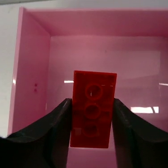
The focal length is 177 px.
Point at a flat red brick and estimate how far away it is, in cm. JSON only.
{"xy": [93, 107], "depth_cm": 13.4}
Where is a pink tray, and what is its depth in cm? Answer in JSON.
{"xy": [32, 60], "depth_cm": 18.4}
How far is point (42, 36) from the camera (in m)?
0.20
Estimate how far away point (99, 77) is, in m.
0.13
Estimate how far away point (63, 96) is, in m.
0.22
